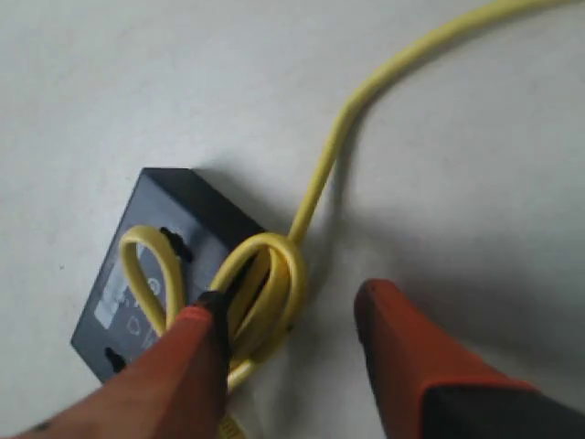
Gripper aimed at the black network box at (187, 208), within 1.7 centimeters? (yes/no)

No

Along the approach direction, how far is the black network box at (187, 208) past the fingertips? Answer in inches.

Projected onto the approach axis, the distance from the fingertips to the black network box at (187, 208) comes to 1.4 inches.

